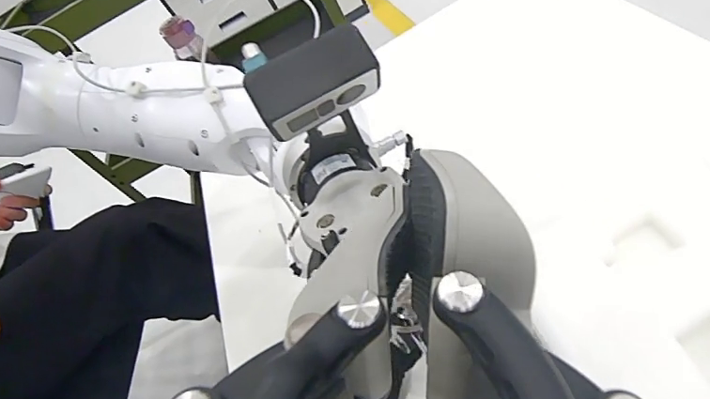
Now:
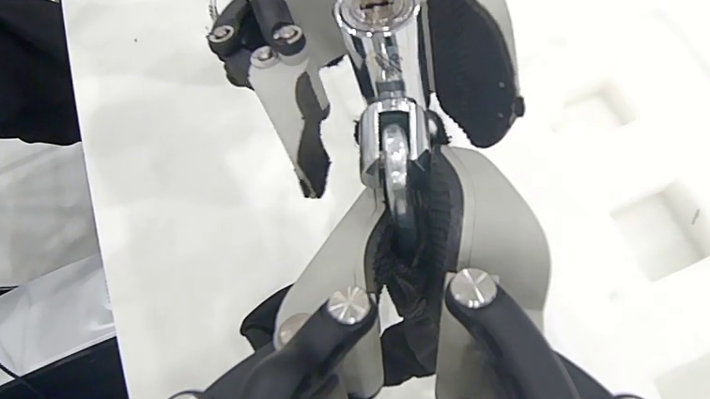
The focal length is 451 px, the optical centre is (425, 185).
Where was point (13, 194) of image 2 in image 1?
[153, 366]
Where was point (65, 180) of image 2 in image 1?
[196, 351]
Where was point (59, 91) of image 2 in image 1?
[200, 277]
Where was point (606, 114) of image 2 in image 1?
[654, 242]
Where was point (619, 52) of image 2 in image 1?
[655, 185]
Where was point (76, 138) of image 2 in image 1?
[210, 314]
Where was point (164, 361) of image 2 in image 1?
out of view
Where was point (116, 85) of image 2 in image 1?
[247, 269]
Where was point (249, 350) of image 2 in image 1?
out of view
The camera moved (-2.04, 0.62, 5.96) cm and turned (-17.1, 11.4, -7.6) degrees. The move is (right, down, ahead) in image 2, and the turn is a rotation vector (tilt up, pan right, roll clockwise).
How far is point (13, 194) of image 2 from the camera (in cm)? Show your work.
Same point in image 1: (153, 366)
Lens distortion: too large to triangulate
Depth by eye ≈ 104.7 cm
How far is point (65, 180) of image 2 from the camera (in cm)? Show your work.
Same point in image 1: (196, 351)
Lens distortion: too large to triangulate
Depth by eye ≈ 104.8 cm
